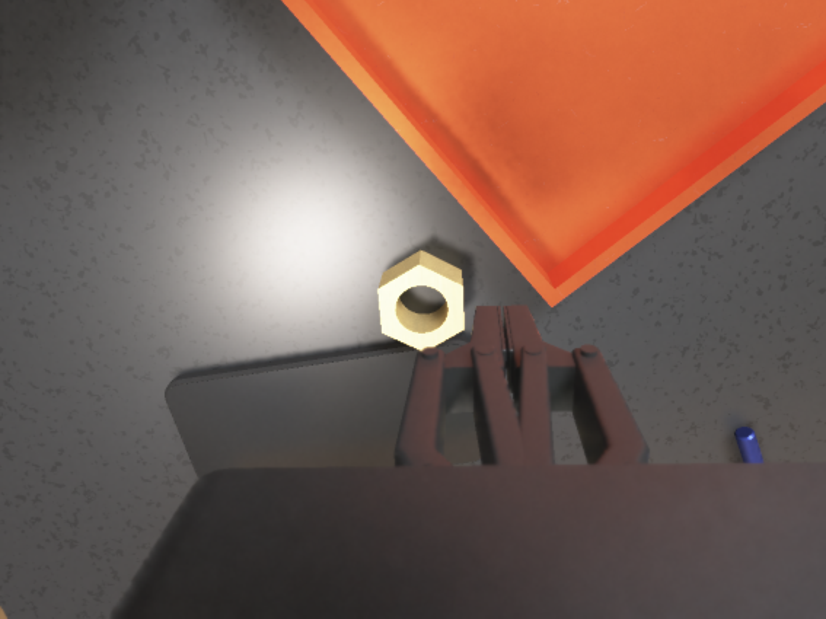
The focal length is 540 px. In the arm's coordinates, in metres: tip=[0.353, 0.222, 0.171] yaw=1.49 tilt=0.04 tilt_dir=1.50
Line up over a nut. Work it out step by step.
Nut: at (415, 322)
Going straight down, the gripper lands at: (483, 244)
Error right in the image ≈ -0.034 m
Error up in the image ≈ -0.036 m
Image right, in the arm's axes = (cos(yaw), sin(yaw)) = (cos(1.49), sin(1.49)) = (0.081, 0.997)
Image up, in the arm's axes = (-sin(yaw), cos(yaw)) = (-0.997, 0.081)
Move = error right × image right + error up × image up = -0.034 × (0.081, 0.997) + (-0.036) × (-0.997, 0.081) = (0.033, -0.037) m
New position = tip + move = (0.353, 0.222) + (0.033, -0.037) = (0.386, 0.185) m
Length of the move = √(0.033² + (-0.037)²) = 0.050 m
Already lined up (within 0.02 m)? 0.050 ≥ 0.02, so no
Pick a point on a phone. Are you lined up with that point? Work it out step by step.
Phone: at (308, 411)
Going straight down, the gripper lands at: (483, 244)
Error right in the image ≈ -0.092 m
Error up in the image ≈ -0.086 m
Image right, in the arm's axes = (cos(yaw), sin(yaw)) = (cos(1.49), sin(1.49)) = (0.081, 0.997)
Image up, in the arm's axes = (-sin(yaw), cos(yaw)) = (-0.997, 0.081)
Move = error right × image right + error up × image up = -0.092 × (0.081, 0.997) + (-0.086) × (-0.997, 0.081) = (0.078, -0.099) m
New position = tip + move = (0.353, 0.222) + (0.078, -0.099) = (0.431, 0.123) m
Length of the move = √(0.078² + (-0.099)²) = 0.126 m
Lined up (within 0.02 m)? 0.126 ≥ 0.02, so no
